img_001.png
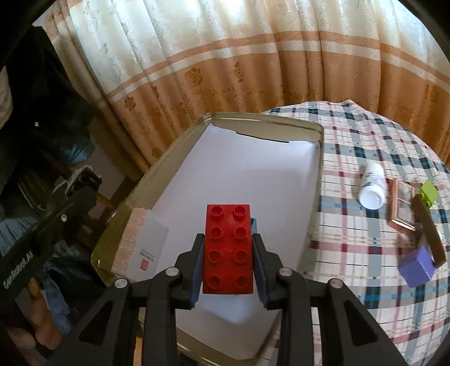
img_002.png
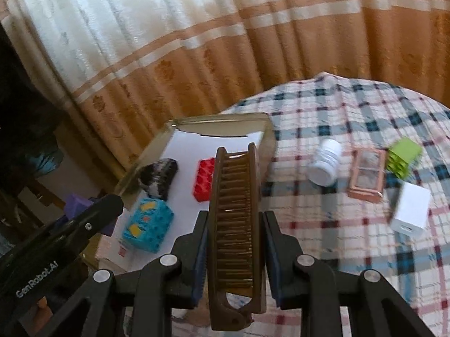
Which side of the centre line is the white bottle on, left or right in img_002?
right
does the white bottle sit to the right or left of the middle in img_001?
right
